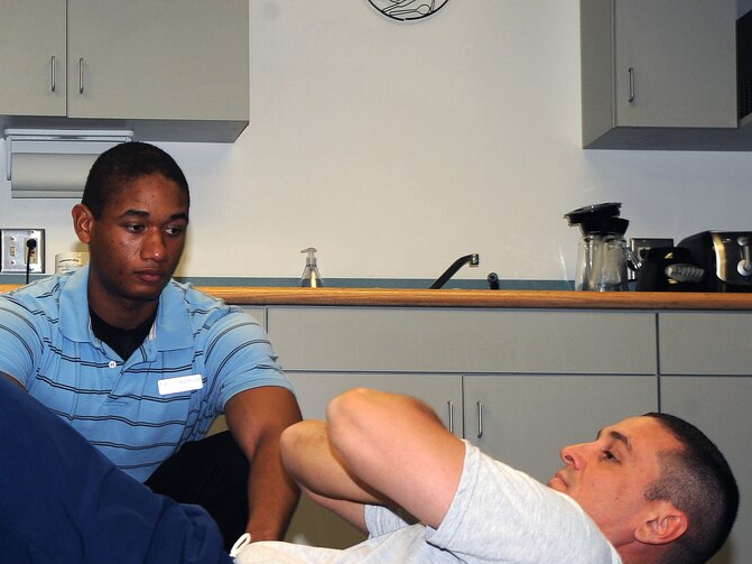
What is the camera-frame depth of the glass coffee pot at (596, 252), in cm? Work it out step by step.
Edges: (597, 203), (597, 291)
Actual size across the line of sight ~ 29.5 cm
Apparent size = 291 - 203 = 88 px
Focal length ~ 1090 px
Depth = focal length * actual size / apparent size = 1090 * 29.5 / 88 = 365.4 cm
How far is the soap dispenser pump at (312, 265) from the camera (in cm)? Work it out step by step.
Edges: (308, 247), (311, 288)
Actual size across the line of sight ~ 13.8 cm
Apparent size = sqrt((311 - 308)**2 + (288 - 247)**2) = 41 px
Depth = focal length * actual size / apparent size = 1090 * 13.8 / 41 = 366.9 cm
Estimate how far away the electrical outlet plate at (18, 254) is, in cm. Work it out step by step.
Edges: (21, 228), (21, 274)
Actual size across the line of sight ~ 15.7 cm
Apparent size = 274 - 228 = 46 px
Depth = focal length * actual size / apparent size = 1090 * 15.7 / 46 = 372.0 cm
